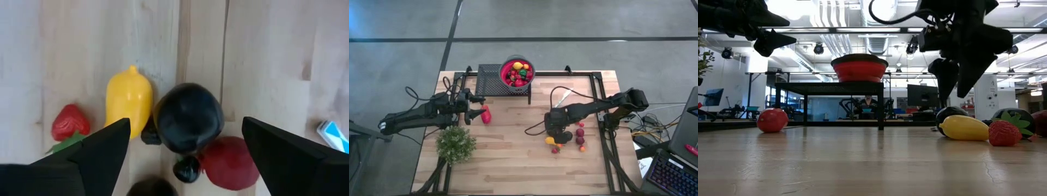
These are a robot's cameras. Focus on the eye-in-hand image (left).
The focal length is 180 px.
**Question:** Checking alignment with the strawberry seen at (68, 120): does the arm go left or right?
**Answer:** Left.

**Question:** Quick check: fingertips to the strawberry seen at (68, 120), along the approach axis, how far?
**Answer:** ~46 millimeters.

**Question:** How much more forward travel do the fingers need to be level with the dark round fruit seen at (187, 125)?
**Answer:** ~15 millimeters.

